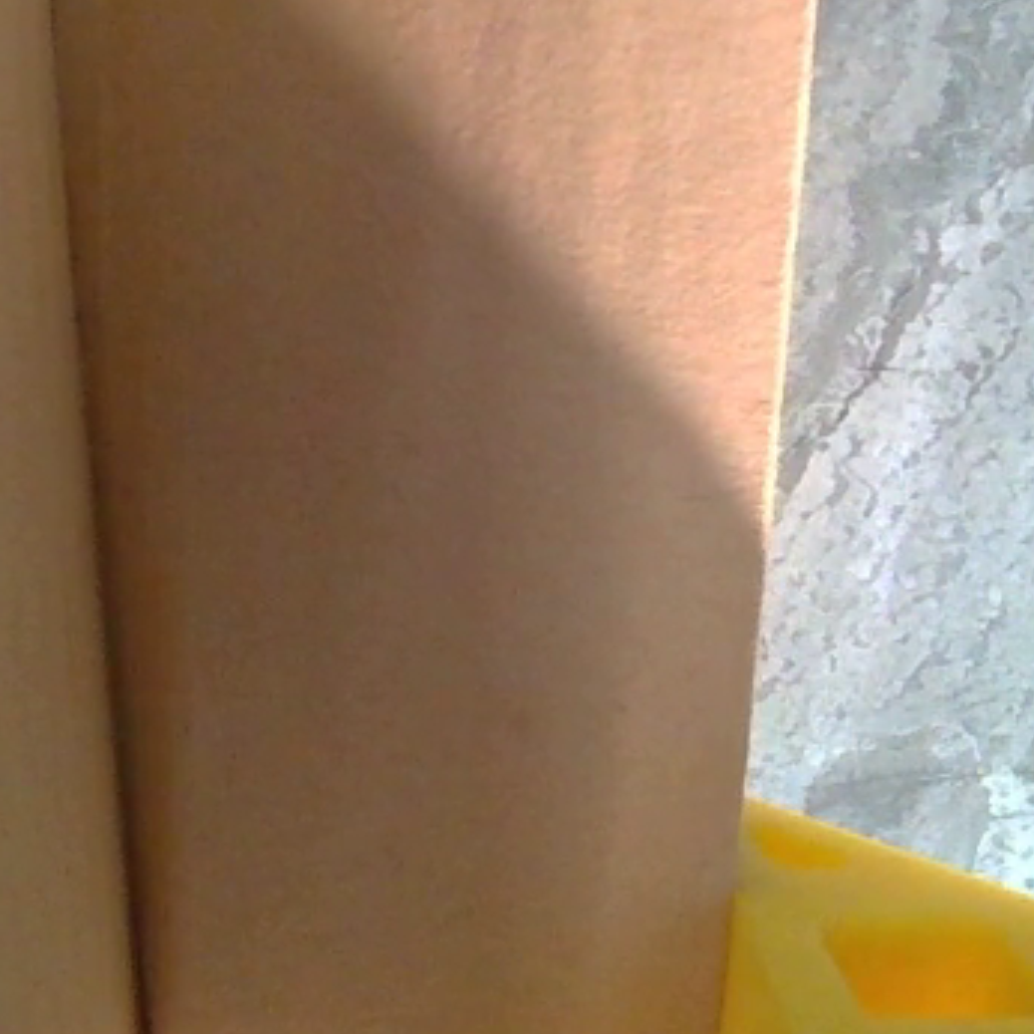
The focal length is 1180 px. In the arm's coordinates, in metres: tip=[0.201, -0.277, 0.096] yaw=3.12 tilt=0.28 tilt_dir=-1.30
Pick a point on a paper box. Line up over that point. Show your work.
Paper box: at (410, 458)
Going straight down, the gripper lands at: (410, 870)
Offset right in the picture ≈ 0.002 m
Offset up in the picture ≈ 0.038 m
Picture right, in the arm's axes = (cos(yaw), sin(yaw)) = (cos(3.12), sin(3.12)) = (-1.000, 0.022)
Picture up, in the arm's axes = (-sin(yaw), cos(yaw)) = (-0.022, -1.000)
Move = offset right × picture right + offset up × picture up = 0.002 × (-1.000, 0.022) + 0.038 × (-0.022, -1.000) = (-0.003, -0.038) m
Target = tip + move = (0.201, -0.277) + (-0.003, -0.038) = (0.198, -0.315) m
Length of the move = √((-0.003)² + (-0.038)²) = 0.038 m
Lined up to begin with (within 0.02 m)? 0.038 ≥ 0.02, so no
